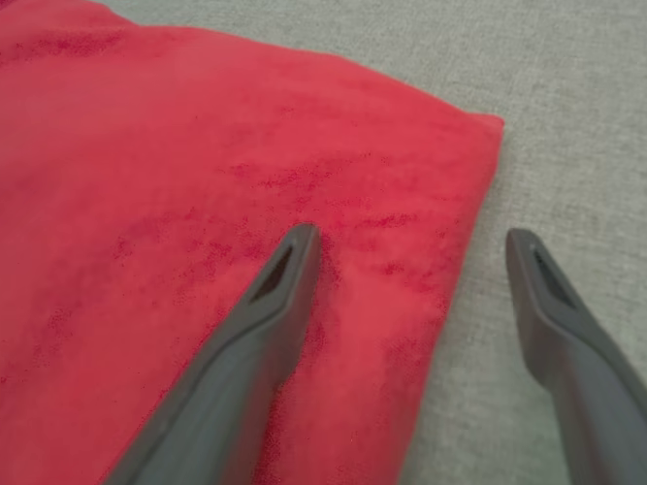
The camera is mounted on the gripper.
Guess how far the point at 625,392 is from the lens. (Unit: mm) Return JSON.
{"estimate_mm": 62}
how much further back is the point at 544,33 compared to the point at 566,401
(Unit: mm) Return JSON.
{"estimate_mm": 100}
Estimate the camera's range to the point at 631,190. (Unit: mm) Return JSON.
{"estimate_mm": 116}
